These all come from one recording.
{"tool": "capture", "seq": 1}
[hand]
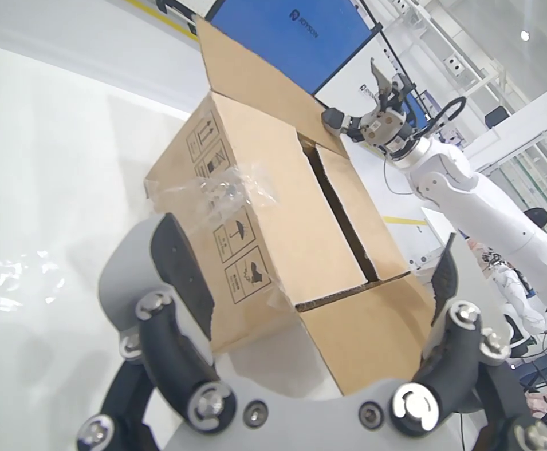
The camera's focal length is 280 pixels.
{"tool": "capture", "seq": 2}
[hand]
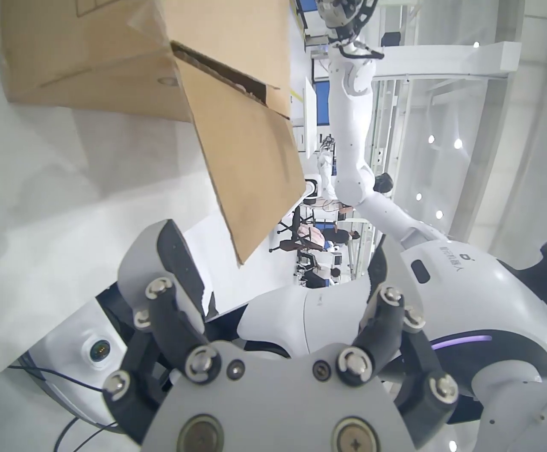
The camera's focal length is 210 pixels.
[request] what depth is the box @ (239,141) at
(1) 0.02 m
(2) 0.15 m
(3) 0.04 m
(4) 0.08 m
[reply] 2
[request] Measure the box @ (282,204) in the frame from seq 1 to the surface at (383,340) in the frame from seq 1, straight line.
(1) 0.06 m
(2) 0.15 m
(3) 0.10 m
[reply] 2
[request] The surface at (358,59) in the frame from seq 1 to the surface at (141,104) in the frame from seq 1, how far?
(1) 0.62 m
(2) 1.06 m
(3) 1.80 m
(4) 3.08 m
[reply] 4
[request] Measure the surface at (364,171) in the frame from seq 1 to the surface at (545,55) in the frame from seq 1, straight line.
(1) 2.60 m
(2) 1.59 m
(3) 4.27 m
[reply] 3
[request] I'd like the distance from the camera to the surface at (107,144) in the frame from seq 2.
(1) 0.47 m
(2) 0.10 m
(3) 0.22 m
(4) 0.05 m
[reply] 3
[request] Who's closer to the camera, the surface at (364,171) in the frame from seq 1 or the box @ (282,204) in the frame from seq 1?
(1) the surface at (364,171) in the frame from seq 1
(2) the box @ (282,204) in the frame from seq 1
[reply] 2
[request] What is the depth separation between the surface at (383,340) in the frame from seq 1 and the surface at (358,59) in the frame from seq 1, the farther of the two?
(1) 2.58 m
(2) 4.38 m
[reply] 1
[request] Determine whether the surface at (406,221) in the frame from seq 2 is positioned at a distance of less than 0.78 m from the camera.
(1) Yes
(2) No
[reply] 1
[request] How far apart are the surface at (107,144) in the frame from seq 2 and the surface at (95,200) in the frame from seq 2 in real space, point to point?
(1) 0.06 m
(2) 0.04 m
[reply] 1
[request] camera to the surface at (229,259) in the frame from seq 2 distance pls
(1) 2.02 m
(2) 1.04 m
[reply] 1
